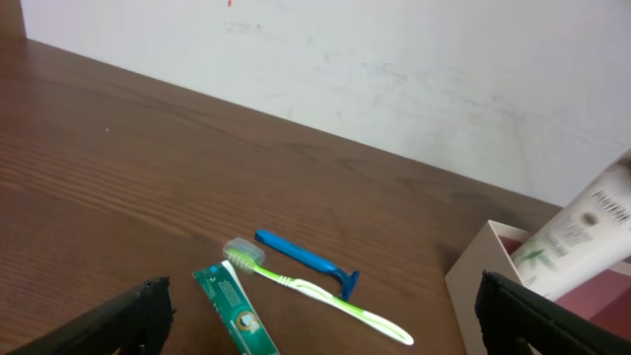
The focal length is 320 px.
If the robot picked up the toothbrush at (242, 260), would it need to carry it left or right to reach the box at (598, 300)? -> right
To get to the green toothpaste tube at (218, 280) in this view, which way must the box at (598, 300) slide, left or right? -> left
With the gripper fixed, is moving the blue razor at (268, 238) to the right what it would take to align them? -> yes
